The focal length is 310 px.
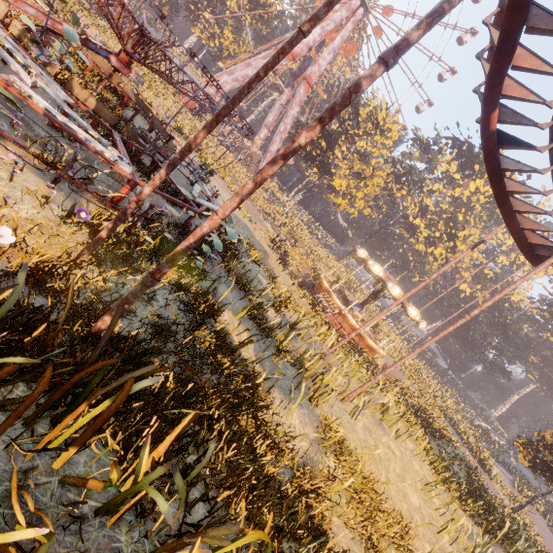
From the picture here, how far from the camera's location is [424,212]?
46029mm

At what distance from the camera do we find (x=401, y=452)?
12631mm

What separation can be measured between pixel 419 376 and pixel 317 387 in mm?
26321

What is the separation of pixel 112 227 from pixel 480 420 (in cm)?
7056

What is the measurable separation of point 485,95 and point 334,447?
31.8 ft

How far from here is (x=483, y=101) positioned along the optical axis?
735 cm

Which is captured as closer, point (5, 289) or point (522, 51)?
point (5, 289)

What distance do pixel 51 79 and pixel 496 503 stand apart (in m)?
26.2

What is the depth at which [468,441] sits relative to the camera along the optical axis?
92.9ft

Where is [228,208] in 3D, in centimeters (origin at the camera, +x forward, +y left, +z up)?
(394, 62, 87)

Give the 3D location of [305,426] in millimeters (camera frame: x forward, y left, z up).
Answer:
(8888, -804, -4214)

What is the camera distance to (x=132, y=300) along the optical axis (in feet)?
14.3

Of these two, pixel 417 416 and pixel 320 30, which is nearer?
pixel 417 416

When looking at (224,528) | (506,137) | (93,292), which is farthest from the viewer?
(506,137)

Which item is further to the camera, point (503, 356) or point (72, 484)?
point (503, 356)

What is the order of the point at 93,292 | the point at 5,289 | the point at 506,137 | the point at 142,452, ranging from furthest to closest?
the point at 506,137 > the point at 93,292 > the point at 5,289 > the point at 142,452

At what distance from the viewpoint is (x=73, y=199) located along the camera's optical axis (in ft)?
24.6

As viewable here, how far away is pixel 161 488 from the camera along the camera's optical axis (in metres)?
3.02

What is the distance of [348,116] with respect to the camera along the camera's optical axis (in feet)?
130

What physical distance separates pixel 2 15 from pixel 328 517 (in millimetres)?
14989

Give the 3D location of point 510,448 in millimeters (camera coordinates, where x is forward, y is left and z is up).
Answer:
(47696, -34724, -25529)

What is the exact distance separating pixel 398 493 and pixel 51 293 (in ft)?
39.2

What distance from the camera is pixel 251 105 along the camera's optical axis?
254ft
